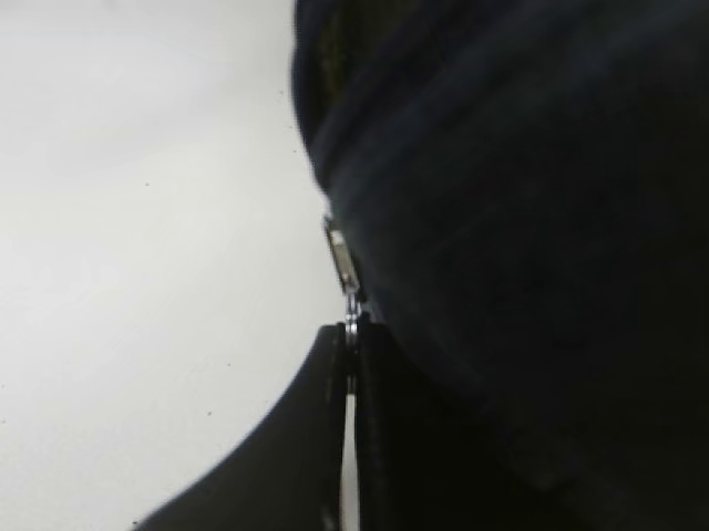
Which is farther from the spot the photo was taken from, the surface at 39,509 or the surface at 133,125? the surface at 133,125
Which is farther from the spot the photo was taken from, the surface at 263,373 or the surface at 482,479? the surface at 263,373
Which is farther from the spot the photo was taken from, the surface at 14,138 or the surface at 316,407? the surface at 14,138
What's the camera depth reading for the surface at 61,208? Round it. 21cm
